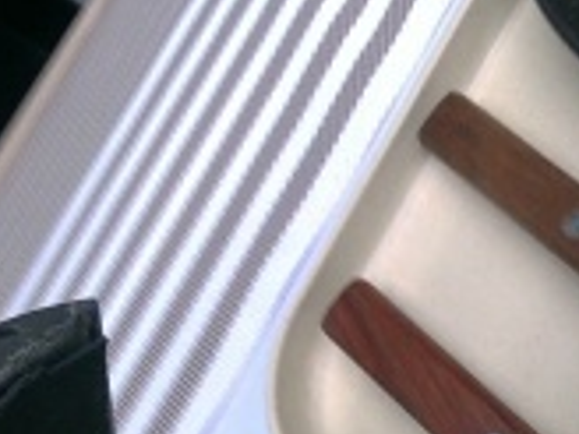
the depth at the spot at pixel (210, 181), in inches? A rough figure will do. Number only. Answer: 11
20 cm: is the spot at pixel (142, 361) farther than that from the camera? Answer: Yes.
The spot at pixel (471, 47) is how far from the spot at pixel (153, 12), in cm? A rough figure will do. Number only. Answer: 20
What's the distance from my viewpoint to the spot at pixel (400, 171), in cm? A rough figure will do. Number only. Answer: 20
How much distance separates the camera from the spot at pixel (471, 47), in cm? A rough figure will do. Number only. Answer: 20
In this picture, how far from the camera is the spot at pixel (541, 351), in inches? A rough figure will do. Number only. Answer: 6
